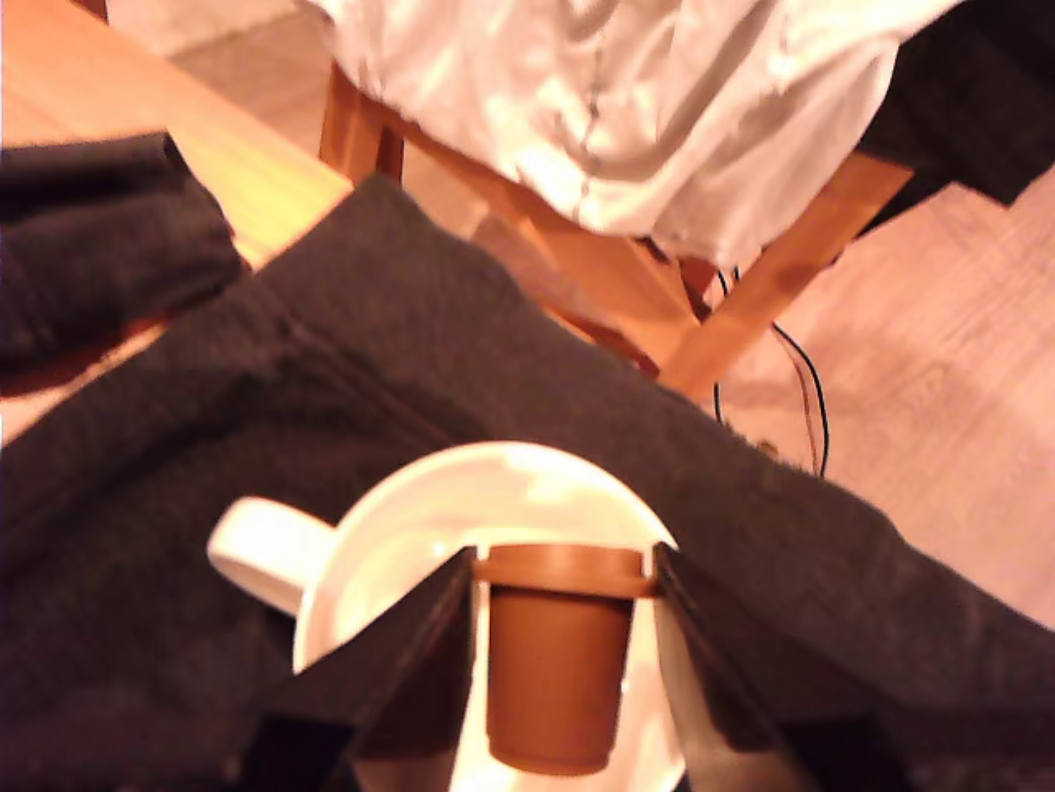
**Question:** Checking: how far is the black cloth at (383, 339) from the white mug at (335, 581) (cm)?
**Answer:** Around 11.3 centimeters.

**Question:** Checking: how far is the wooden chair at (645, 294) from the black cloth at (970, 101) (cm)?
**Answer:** Around 20.4 centimeters.

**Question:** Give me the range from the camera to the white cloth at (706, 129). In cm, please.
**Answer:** Around 32.5 centimeters.

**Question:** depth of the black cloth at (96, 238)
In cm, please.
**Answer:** Around 23.0 centimeters.

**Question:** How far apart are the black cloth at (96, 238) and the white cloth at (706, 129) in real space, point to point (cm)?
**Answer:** Around 24.0 centimeters.

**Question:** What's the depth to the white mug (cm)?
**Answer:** Around 14.7 centimeters.

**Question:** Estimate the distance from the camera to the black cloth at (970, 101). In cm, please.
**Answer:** Around 26.9 centimeters.

